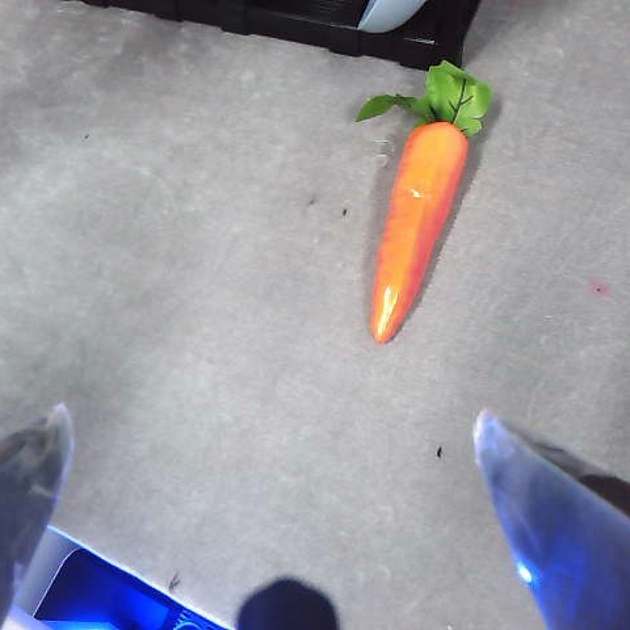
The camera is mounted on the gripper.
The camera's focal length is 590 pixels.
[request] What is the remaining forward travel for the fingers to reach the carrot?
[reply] around 11.2in
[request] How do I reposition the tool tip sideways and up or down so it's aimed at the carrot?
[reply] right by 4.4in and up by 2.3in
